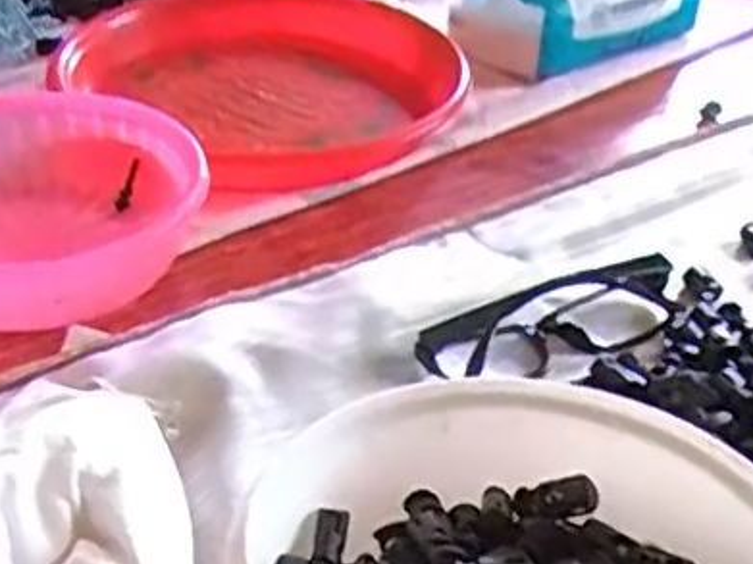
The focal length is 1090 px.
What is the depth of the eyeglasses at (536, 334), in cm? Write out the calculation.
Edges: (415, 358), (669, 282)
Actual span ≈ 11.9 cm
Span in the image = √((669 - 415)² + (358 - 282)²) = 265 px
Distance = focal length · actual span / span in the image = 1090 · 11.9 / 265 = 48.9 cm
